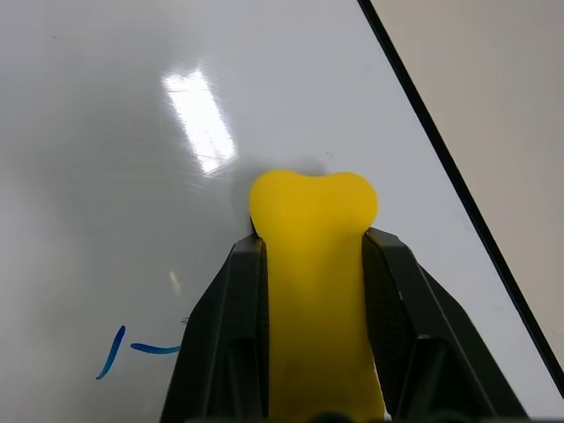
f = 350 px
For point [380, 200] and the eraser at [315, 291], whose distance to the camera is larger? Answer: point [380, 200]
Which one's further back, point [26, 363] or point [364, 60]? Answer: point [364, 60]
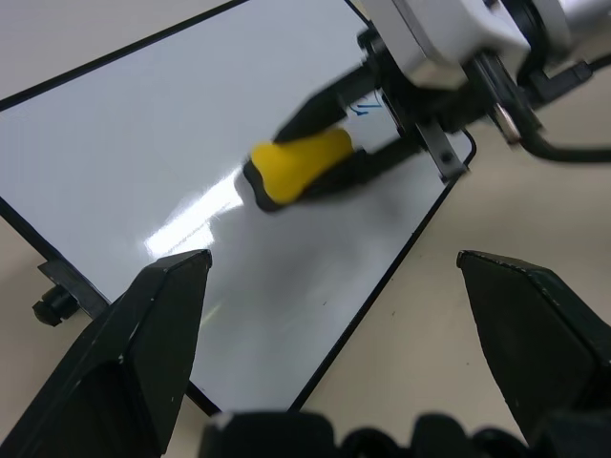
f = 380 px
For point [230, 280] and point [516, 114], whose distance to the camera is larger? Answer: point [230, 280]
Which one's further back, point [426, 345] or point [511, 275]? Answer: point [426, 345]
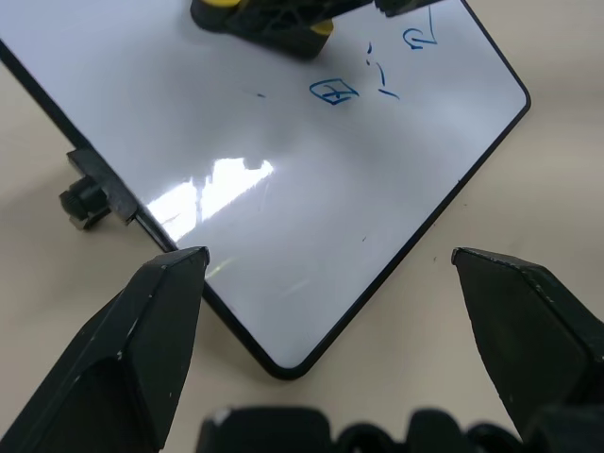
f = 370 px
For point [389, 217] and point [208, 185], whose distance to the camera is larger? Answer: point [389, 217]
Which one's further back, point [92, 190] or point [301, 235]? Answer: point [301, 235]
